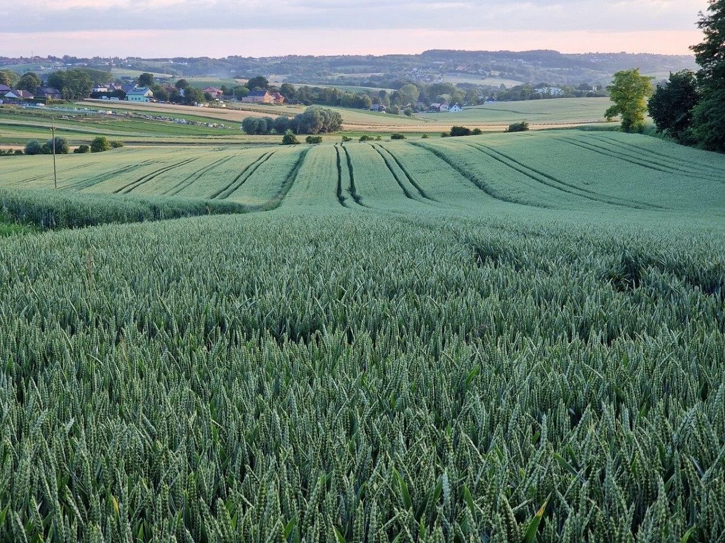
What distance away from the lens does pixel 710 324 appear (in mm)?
3385

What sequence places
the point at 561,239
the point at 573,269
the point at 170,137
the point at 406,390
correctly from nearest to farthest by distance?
the point at 406,390
the point at 573,269
the point at 561,239
the point at 170,137

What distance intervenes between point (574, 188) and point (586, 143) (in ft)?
49.3

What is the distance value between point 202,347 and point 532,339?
1.63 meters

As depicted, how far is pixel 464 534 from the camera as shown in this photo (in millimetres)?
1385

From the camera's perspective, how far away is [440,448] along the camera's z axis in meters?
1.81

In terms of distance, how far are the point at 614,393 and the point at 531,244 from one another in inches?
185

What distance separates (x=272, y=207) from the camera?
30.7 meters

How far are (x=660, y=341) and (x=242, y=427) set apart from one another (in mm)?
2114

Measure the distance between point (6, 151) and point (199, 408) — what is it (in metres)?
69.1

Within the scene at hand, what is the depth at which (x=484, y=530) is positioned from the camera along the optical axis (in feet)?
4.58

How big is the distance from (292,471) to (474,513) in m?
0.52

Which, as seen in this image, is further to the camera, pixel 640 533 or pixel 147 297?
pixel 147 297

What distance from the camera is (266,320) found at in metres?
3.45

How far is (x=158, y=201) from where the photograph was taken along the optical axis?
79.6 ft

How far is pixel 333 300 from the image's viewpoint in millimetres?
3791

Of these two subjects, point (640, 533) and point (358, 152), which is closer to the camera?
point (640, 533)

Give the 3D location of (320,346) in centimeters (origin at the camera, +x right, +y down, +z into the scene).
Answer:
(-21, 37, 286)

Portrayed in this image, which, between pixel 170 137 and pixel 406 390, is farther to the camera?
pixel 170 137

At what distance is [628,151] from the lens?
138 ft

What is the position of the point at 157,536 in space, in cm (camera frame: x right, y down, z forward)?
(-48, 62, 135)

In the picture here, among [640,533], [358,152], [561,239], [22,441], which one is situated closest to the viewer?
[640,533]

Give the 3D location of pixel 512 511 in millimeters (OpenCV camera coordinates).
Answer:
(358, 574, 1377)
